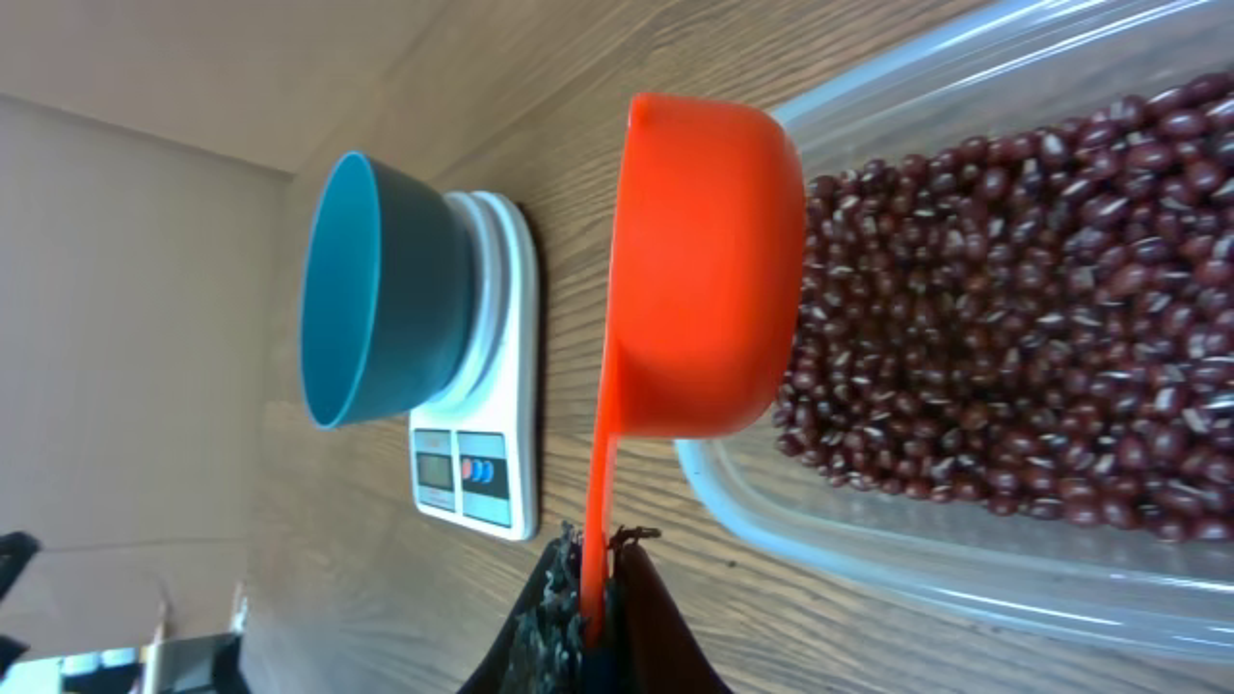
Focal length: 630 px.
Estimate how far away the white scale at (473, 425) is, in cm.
39.5
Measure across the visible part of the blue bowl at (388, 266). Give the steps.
Real size: about 13.7 cm
Opposite edges: (377, 418), (398, 172)
Apparent size = sqrt((398 - 377)^2 + (418 - 172)^2) = 247 px
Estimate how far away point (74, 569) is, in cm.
90.5
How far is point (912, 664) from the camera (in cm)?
19.4
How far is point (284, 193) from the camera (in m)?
1.024
